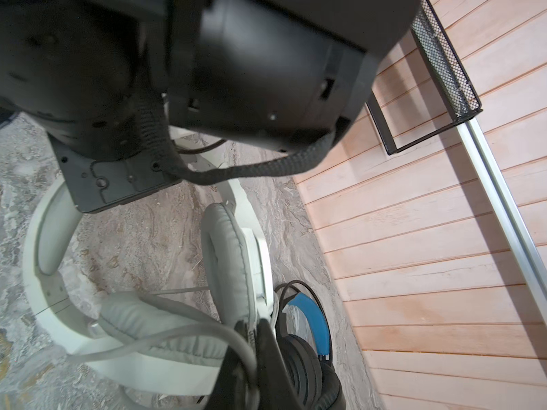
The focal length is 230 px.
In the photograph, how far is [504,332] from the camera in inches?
21.00

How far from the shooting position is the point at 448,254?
0.56 m

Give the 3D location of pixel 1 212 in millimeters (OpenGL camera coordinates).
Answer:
(-285, -7, -212)

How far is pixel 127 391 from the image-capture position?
251 mm

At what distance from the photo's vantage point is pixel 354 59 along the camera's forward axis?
6.6 cm

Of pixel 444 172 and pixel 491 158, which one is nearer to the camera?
pixel 491 158

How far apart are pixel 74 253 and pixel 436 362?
30.93 inches

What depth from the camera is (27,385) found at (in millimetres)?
195

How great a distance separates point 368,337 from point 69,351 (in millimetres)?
722

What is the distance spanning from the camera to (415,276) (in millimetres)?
600

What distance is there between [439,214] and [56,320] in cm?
65.9

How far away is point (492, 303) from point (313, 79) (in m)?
0.68

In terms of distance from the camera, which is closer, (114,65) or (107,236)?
(114,65)

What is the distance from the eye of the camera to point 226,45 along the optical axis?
0.183 feet

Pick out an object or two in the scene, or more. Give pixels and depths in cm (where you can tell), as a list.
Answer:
- blue-lined band [311, 319]
- white headphones [55, 284]: 16.3 cm

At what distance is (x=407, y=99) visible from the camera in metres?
0.54

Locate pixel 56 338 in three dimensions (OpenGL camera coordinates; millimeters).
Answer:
(-155, -90, -150)

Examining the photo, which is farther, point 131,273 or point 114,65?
point 131,273
